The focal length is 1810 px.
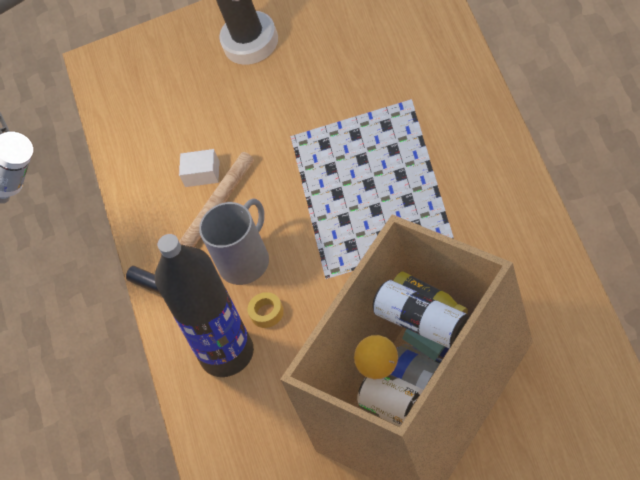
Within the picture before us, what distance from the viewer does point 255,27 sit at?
3.082m

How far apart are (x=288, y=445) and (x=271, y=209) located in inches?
17.09

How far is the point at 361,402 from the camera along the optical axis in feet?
8.438

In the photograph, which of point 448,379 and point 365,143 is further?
point 365,143

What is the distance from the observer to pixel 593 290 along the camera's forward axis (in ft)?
8.904

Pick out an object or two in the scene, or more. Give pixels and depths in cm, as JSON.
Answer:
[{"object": "jar", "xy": [388, 398], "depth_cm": 254.7}]

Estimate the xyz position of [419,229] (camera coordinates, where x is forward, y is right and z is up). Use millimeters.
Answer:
(2577, 142, 15)

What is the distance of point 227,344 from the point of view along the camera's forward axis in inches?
106.73

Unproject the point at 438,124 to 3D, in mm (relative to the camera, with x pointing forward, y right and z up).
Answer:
(2953, 193, 188)

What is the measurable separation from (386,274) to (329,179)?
35.0 cm

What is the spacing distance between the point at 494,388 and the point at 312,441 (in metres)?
0.276

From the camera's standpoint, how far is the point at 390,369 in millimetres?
2540

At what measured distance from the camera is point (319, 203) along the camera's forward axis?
291.9cm

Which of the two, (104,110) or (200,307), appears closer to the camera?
(200,307)

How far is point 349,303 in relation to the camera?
256.6 cm

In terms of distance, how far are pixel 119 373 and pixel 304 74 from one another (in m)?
0.937

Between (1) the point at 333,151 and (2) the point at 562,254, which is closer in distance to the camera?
(2) the point at 562,254

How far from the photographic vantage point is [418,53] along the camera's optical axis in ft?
9.991
